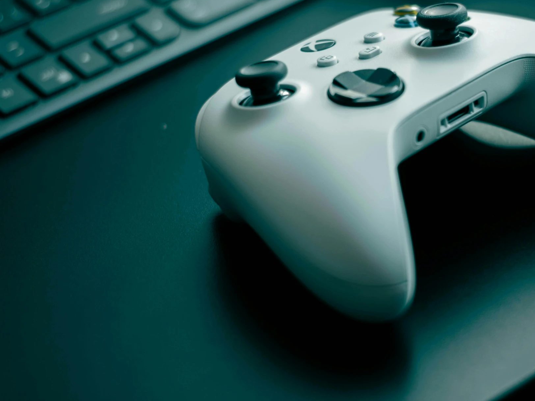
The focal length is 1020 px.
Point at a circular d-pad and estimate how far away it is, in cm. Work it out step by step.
Location: (365, 88)
Endpoints: (328, 91), (402, 84)
Apparent size = √((402 − 328)² + (91 − 84)²) = 74 px
True size ≈ 2.4 cm
Depth = focal length × true size / apparent size = 1020 × 2.4 / 74 = 33.1 cm
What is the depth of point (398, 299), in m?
0.300
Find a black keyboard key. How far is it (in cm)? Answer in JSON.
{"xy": [89, 18], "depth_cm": 44.9}
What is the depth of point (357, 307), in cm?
30.3
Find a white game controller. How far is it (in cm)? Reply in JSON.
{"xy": [389, 112], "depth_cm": 32.5}
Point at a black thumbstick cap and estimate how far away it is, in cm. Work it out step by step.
Location: (263, 80)
Endpoints: (243, 87), (287, 71)
Apparent size = √((287 − 243)² + (87 − 71)²) = 47 px
True size ≈ 1.5 cm
Depth = focal length × true size / apparent size = 1020 × 1.5 / 47 = 32.6 cm
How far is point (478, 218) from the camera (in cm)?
35.2
